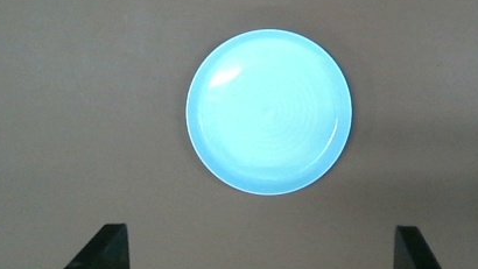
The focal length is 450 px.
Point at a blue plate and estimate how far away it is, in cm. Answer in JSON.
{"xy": [268, 98], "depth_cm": 52.0}
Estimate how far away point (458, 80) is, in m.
0.531
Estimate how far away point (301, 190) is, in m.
0.523
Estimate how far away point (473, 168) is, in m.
0.528
